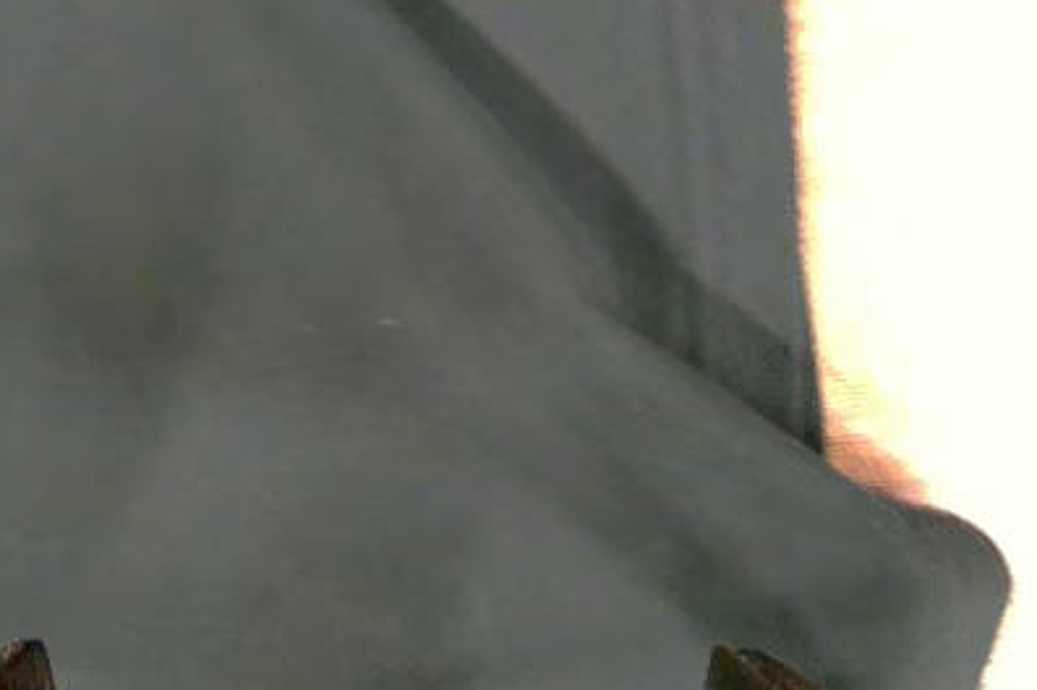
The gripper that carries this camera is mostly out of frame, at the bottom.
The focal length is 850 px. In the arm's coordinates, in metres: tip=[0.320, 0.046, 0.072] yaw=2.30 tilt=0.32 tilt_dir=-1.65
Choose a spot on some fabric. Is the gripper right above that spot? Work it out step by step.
Fabric: at (189, 309)
Going straight down, the gripper lands at: (490, 465)
Offset right in the picture: about -0.066 m
Offset up in the picture: about 0.030 m
Picture right, in the arm's axes = (cos(yaw), sin(yaw)) = (cos(2.30), sin(2.30)) = (-0.666, 0.746)
Picture up, in the arm's axes = (-sin(yaw), cos(yaw)) = (-0.746, -0.666)
Move = offset right * picture right + offset up * picture up = -0.066 * (-0.666, 0.746) + 0.030 * (-0.746, -0.666) = (0.022, -0.069) m
Goal = tip + move = (0.320, 0.046) + (0.022, -0.069) = (0.342, -0.023) m
Distance to move = sqrt(0.022^2 + (-0.069)^2) = 0.072 m
Lined up (within 0.02 m)? 0.072 >= 0.02, so no
